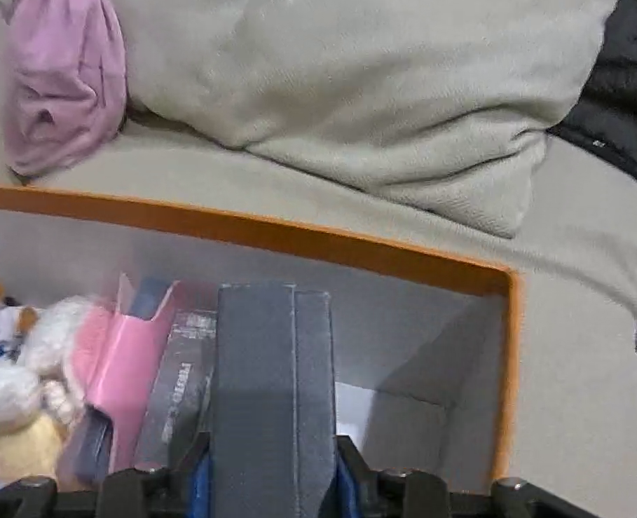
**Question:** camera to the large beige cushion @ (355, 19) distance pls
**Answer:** ~33.1 cm

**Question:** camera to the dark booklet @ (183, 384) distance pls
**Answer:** ~20.8 cm

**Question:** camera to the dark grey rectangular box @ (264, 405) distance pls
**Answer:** ~12.3 cm

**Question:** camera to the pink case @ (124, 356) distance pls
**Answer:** ~19.7 cm

